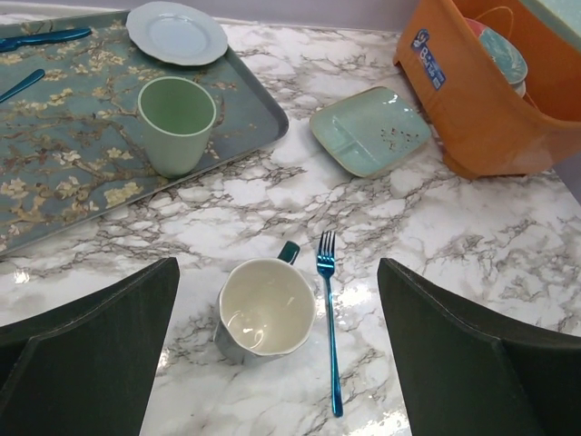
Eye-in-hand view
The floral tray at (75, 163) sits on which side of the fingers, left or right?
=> left
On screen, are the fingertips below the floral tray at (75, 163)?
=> yes
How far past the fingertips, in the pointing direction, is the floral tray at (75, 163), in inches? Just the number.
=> 9.4
